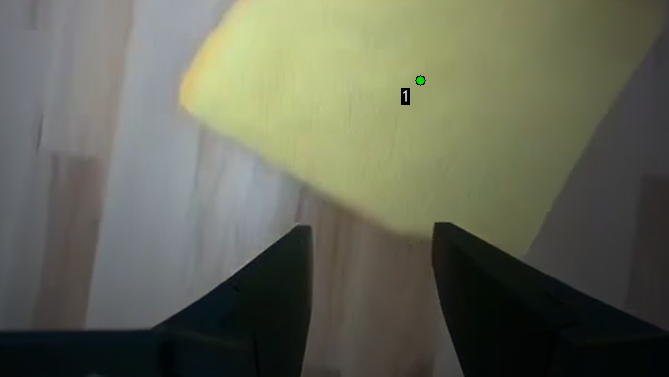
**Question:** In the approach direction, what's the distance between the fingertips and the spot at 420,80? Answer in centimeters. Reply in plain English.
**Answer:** Looks like 10.3 cm.

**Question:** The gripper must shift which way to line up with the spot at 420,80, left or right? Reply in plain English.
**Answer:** My answer: right.

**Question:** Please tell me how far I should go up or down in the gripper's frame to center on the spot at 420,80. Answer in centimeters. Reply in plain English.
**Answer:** Offset is 2.4 cm up.

